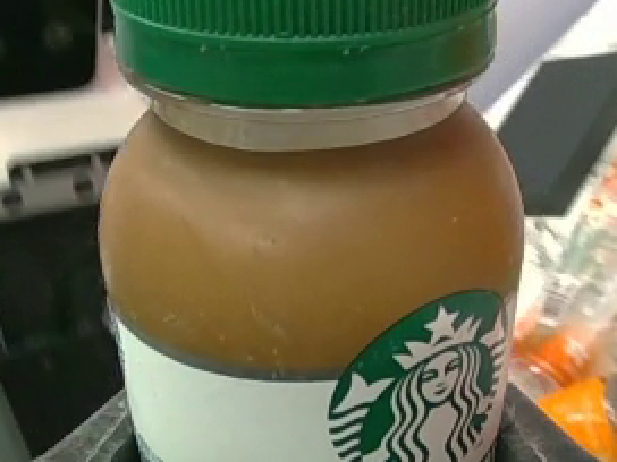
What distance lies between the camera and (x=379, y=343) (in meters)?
0.091

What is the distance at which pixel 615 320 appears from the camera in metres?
0.503

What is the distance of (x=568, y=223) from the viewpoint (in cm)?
64.6

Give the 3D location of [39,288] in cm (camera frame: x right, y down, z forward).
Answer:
(-7.6, 1.7, 25.7)

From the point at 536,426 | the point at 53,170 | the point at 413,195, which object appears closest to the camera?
the point at 413,195

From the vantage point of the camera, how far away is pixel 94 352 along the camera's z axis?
25.4cm

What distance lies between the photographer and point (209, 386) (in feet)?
0.313

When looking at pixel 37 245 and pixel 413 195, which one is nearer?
pixel 413 195

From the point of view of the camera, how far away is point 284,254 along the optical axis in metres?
0.088

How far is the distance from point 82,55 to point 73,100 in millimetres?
14

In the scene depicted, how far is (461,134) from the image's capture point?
9.7 cm

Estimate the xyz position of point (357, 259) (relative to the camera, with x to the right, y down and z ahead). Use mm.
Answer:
(5, 3, 89)

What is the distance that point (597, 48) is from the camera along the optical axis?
2.573ft

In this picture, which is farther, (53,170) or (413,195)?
(53,170)

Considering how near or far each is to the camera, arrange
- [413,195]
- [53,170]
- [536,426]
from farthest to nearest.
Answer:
[53,170]
[536,426]
[413,195]

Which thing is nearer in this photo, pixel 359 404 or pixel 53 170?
pixel 359 404

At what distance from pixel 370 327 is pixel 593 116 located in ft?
2.064

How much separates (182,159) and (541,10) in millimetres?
845

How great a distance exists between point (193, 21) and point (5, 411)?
5.67 inches

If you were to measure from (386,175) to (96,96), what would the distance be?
194 mm

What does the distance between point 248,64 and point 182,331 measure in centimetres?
2.9

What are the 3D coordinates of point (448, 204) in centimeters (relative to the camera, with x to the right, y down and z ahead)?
(1.5, -0.3, 9.3)

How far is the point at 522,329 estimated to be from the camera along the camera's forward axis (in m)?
0.564
